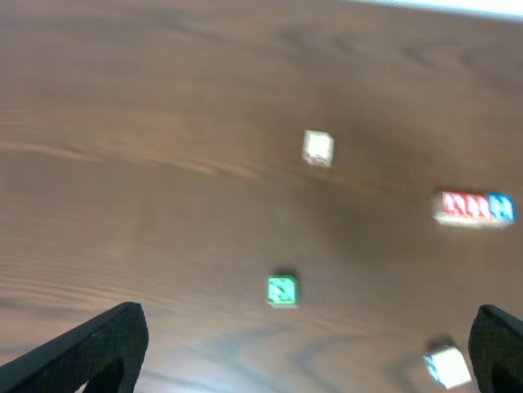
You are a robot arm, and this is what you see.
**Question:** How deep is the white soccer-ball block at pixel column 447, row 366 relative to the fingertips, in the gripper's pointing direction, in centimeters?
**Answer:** 19.3 cm forward.

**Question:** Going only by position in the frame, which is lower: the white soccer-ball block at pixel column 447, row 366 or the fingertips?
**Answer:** The white soccer-ball block at pixel column 447, row 366 is lower in the frame.

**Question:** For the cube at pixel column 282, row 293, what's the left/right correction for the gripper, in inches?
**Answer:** Estimate: 1.0 in to the left.

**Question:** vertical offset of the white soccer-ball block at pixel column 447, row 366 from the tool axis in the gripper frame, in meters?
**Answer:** You'd move 0.262 m down.

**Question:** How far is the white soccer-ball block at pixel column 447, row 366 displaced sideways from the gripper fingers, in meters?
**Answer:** Estimate: 0.155 m to the right.

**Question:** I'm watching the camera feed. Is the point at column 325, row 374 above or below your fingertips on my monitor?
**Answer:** The point at column 325, row 374 appears below the fingertips in the picture.

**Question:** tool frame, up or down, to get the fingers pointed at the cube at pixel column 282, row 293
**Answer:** It's down.

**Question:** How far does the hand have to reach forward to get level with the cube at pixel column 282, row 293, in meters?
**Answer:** 0.241 m forward.

